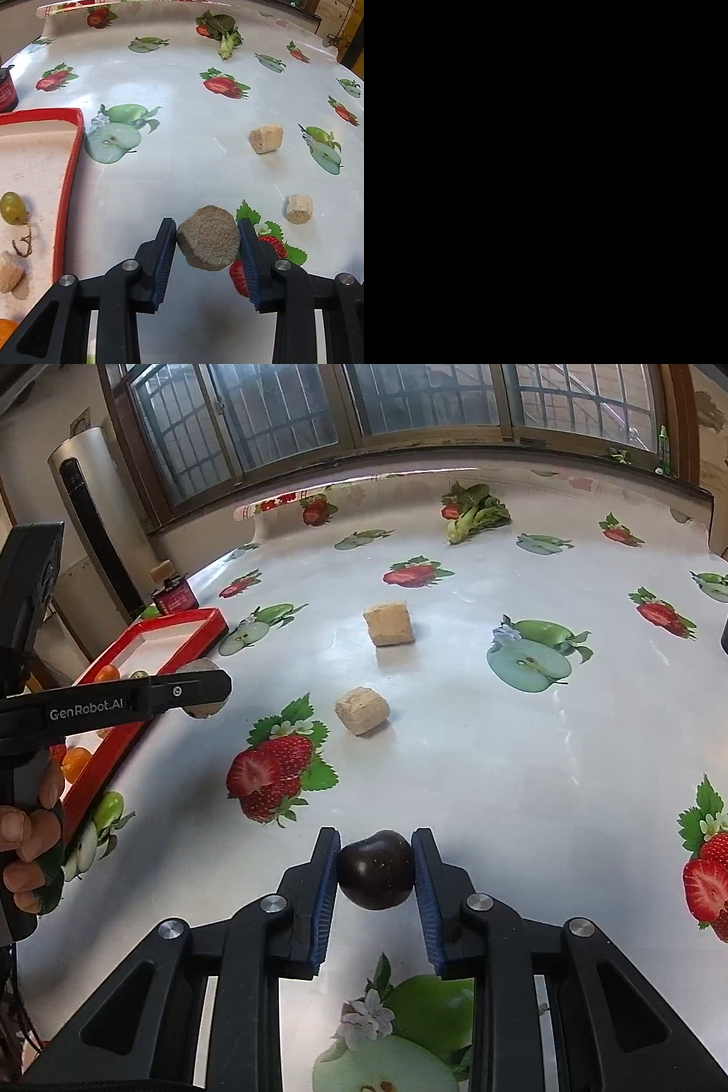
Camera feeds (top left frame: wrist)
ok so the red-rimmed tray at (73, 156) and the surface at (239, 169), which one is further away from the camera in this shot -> The surface at (239, 169).
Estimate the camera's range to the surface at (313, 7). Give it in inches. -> ~31.6in.
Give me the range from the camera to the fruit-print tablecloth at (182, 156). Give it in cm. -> ~21.2cm.
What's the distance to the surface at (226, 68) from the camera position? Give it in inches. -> ~13.4in.
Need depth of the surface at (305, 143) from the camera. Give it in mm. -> ~250mm.
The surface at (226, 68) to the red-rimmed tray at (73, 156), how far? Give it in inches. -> ~11.9in.
